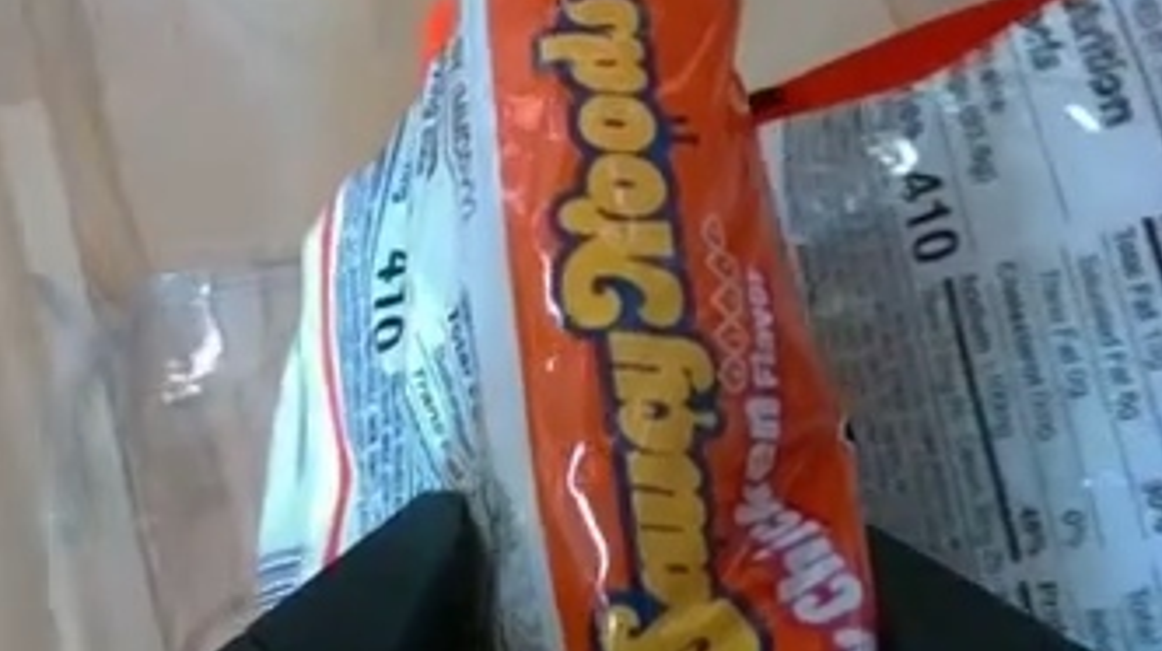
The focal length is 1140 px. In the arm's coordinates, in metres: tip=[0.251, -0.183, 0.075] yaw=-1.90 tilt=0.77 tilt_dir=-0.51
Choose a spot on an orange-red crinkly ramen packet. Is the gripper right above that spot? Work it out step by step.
Orange-red crinkly ramen packet: at (652, 470)
Going straight down, the gripper lands at: (637, 550)
Gap right in the picture ≈ -0.008 m
Gap up in the picture ≈ -0.003 m
Picture right, in the arm's axes = (cos(yaw), sin(yaw)) = (cos(-1.90), sin(-1.90)) = (-0.323, -0.946)
Picture up, in the arm's axes = (-sin(yaw), cos(yaw)) = (0.946, -0.323)
Move = gap right × picture right + gap up × picture up = -0.008 × (-0.323, -0.946) + (-0.003) × (0.946, -0.323) = (0.000, 0.009) m
Goal = tip + move = (0.251, -0.183) + (0.000, 0.009) = (0.251, -0.174) m
Distance to move = √(0.000² + 0.009²) = 0.009 m
Lined up (within 0.02 m)? 0.009 < 0.02, so yes
